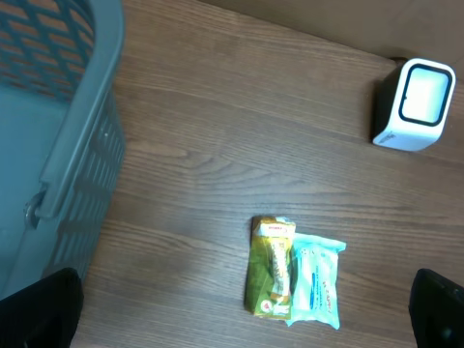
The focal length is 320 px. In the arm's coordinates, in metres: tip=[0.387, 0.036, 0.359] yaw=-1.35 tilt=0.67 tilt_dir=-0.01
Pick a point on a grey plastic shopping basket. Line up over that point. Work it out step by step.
Grey plastic shopping basket: at (28, 145)
Where the gripper would land: (193, 246)
Gap right in the picture ≈ -0.230 m
Gap up in the picture ≈ 0.132 m
Picture right, in the arm's axes = (cos(yaw), sin(yaw)) = (cos(-1.35), sin(-1.35)) = (0.219, -0.976)
Picture up, in the arm's axes = (-sin(yaw), cos(yaw)) = (0.976, 0.219)
Move = gap right × picture right + gap up × picture up = -0.230 × (0.219, -0.976) + 0.132 × (0.976, 0.219) = (0.078, 0.253) m
Target = tip + move = (0.387, 0.036) + (0.078, 0.253) = (0.465, 0.289) m
Length of the move = √(0.078² + 0.253²) = 0.265 m
Lined up before moving (within 0.02 m)? 0.265 ≥ 0.02, so no
